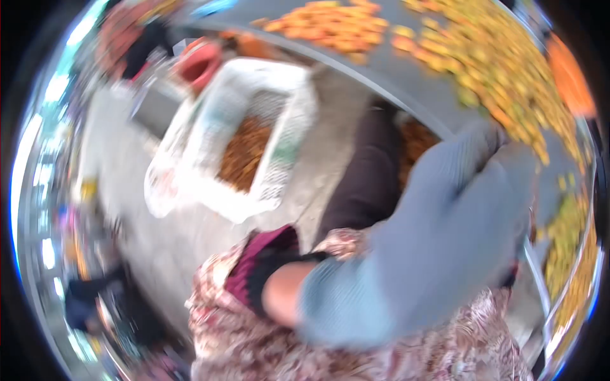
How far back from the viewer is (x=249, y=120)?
2.630ft

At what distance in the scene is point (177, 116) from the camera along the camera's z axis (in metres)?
0.584

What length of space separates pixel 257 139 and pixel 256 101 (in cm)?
22.5

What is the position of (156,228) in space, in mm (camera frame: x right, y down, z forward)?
(-1130, 187, 1078)

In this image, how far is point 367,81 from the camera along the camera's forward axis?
32.4 cm

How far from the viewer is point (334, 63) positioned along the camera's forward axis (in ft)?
1.097

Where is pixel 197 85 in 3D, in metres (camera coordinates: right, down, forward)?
(-0.432, -0.443, 0.548)

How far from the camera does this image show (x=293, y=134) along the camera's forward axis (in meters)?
0.636

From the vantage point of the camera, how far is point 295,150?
2.170 feet

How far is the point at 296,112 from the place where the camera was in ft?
1.897

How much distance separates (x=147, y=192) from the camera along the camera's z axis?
73.6cm

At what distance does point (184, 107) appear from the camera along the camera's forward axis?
1.875ft

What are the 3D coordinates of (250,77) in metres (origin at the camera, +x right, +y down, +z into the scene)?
(-0.254, -0.516, 0.653)

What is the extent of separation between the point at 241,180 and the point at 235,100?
0.352m
